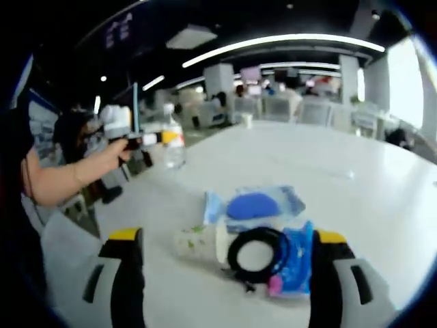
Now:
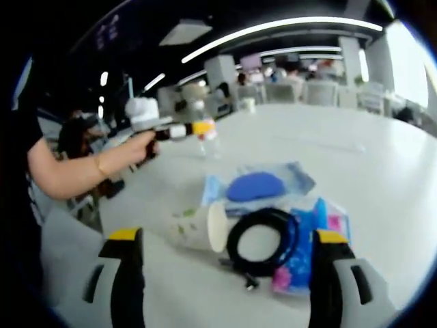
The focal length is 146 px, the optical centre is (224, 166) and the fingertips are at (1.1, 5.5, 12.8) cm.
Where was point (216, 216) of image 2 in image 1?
[220, 233]
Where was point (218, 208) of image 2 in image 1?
[223, 225]
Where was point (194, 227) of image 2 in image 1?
[202, 243]
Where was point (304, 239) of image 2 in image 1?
[294, 253]
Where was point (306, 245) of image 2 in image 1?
[295, 259]
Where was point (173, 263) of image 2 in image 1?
[177, 272]
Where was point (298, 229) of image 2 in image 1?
[289, 245]
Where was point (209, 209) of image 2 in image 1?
[217, 227]
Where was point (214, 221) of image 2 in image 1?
[220, 237]
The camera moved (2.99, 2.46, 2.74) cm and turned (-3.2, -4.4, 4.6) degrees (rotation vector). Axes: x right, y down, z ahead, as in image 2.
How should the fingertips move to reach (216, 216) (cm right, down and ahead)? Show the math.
In image 1: (220, 233)
Lens distortion: small
Corrected for the turn = (220, 233) rotated by (3.2, 4.4, -4.6) degrees = (236, 223)
Parallax in x = 236 - 216 = 20 px
Pixels from centre = 236 - 224 = 12 px
Depth = (focal length · move right - pixels from centre · move ahead) / parallax = (146 · 2.99 - 12 · 2.74) / 20 = (436.54 - 32.88) / 20 = 403.66 / 20 = 20.2 cm
Right of the camera ≈ -1.2 cm
Down from the camera ≈ 7.2 cm
Offset = (right, down, depth) - fingertips = (-1.2, 7.2, 20.2) - (1.1, 5.5, 12.8) = (-2.3, 1.7, 7.4) cm
Between the fingers? no
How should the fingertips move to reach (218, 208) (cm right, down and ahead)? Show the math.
In image 1: (223, 225)
Lens distortion: small
Corrected for the turn = (223, 225) rotated by (3.2, 4.4, -4.6) degrees = (238, 215)
Parallax in x = 238 - 218 = 20 px
Pixels from centre = 238 - 224 = 14 px
Depth = (focal length · move right - pixels from centre · move ahead) / parallax = (146 · 2.99 - 14 · 2.74) / 20 = (436.54 - 38.36) / 20 = 398.18 / 20 = 19.9 cm
Right of the camera = (x - centre x) · depth / focal length = (218 - 224) · 19.9 / 146 = -0.8 cm
Down from the camera = (y - centre y) · depth / focal length = (208 - 166) · 19.9 / 146 = 5.7 cm
Offset = (right, down, depth) - fingertips = (-0.8, 5.7, 19.9) - (1.1, 5.5, 12.8) = (-1.9, 0.2, 7.1) cm
Between the fingers? no
